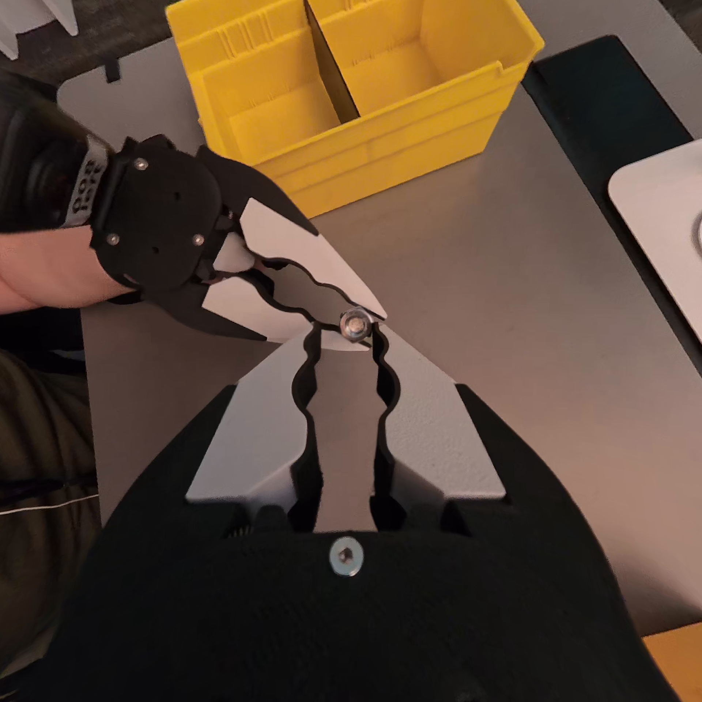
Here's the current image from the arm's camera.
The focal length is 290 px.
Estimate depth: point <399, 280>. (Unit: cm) 31 centimeters
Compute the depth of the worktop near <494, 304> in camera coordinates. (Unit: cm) 29 centimeters
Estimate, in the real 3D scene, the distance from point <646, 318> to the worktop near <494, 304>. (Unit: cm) 14 centimeters
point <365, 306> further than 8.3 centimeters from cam yes
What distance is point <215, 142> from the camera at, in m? 0.32 meters
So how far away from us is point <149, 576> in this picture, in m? 0.05 meters
